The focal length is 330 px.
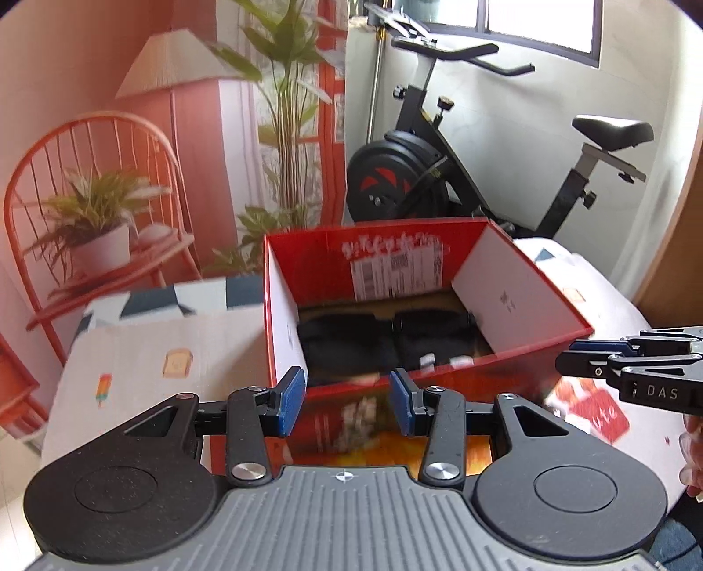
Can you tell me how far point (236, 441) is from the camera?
6.9 centimetres

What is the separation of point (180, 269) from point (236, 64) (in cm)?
45.9

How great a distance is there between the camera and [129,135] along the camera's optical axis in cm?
43.9

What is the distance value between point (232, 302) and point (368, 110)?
1.062 meters

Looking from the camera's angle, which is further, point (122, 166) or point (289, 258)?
point (122, 166)

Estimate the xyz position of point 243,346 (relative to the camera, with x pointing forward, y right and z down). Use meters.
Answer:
(0.375, -0.122, 0.061)

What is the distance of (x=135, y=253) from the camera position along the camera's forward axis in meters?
0.562

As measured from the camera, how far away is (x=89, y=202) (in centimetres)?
43.8

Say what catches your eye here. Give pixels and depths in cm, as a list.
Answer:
- exercise bike [422,176]: 92.7 cm

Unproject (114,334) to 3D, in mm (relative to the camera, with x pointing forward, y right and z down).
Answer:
(375, -324, 55)

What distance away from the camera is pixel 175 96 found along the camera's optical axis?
0.464m

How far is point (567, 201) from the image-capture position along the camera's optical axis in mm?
683

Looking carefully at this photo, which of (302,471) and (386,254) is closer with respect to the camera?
(302,471)

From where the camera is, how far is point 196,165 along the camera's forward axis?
0.578m

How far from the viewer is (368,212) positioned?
1122 millimetres

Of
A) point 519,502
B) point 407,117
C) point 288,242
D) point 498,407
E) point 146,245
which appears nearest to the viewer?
point 519,502

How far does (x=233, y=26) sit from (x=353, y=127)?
0.768 metres

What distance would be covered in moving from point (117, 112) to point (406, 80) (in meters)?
0.987
